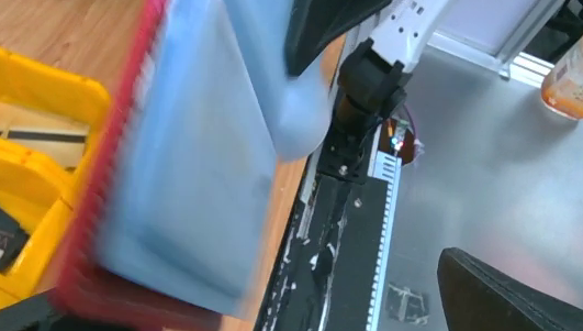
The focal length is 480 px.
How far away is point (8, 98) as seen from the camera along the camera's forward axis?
1.942ft

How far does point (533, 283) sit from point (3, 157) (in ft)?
2.171

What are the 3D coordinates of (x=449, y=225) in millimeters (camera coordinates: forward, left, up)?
(654, -221, -85)

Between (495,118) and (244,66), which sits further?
(495,118)

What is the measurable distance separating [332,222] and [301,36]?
1.528 feet

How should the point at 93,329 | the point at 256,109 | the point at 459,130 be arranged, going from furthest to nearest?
the point at 459,130 > the point at 256,109 > the point at 93,329

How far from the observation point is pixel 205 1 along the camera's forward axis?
0.110 metres

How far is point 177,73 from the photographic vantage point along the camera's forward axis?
0.322 ft

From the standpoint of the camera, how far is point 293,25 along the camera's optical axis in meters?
0.166

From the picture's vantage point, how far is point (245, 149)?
14.1cm

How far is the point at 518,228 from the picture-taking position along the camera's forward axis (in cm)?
68.2

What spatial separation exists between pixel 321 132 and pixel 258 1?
0.063m

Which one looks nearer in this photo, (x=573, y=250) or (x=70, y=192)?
(x=70, y=192)

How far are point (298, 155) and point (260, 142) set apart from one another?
0.031 m

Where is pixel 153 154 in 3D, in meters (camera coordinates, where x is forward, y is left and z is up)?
(0.091, 0.026, 0.002)

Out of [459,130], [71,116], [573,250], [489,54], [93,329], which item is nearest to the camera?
[93,329]

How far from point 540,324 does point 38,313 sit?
0.093 metres

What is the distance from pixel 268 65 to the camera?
0.154 metres

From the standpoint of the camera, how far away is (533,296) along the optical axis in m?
0.098

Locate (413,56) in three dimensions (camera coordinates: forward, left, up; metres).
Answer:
(0.565, -0.144, 0.128)

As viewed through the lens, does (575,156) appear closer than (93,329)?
No

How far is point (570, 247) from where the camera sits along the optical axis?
2.252ft

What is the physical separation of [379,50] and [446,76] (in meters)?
0.306
